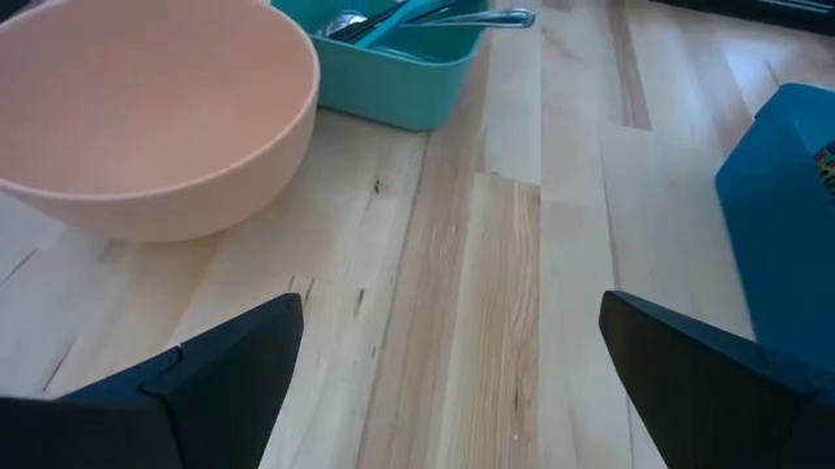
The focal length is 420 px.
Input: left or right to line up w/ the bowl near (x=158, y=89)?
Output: Left, judging by the image.
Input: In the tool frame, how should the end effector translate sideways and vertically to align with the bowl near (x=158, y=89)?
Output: Go 162 millimetres to the left and 54 millimetres up.
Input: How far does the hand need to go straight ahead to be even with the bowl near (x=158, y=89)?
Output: Still 159 millimetres.
